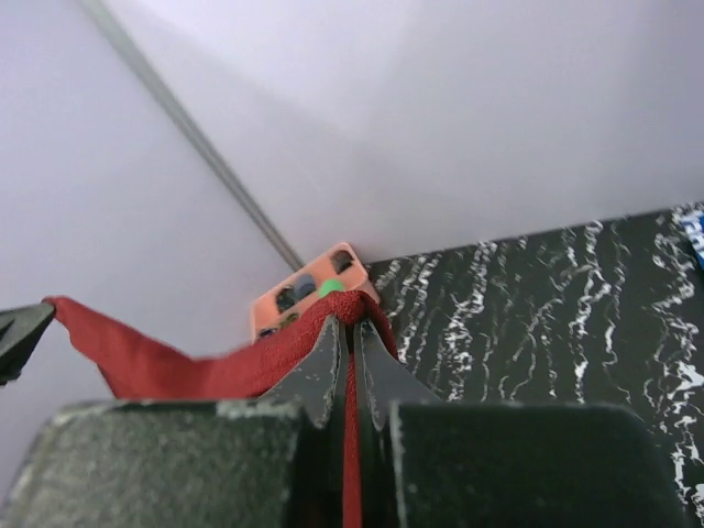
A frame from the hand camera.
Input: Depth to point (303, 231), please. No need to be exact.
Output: Point (303, 231) sits about 118 centimetres away.
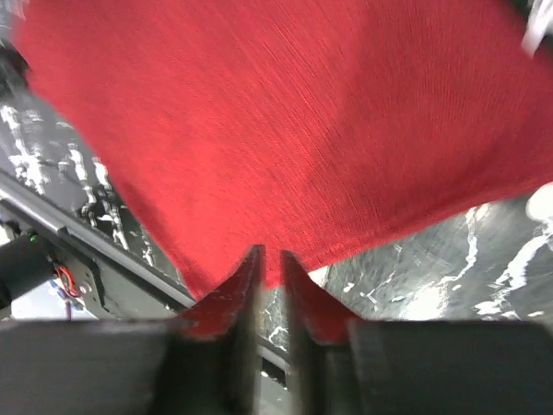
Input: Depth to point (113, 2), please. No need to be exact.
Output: Point (113, 2) sits about 21 centimetres away.
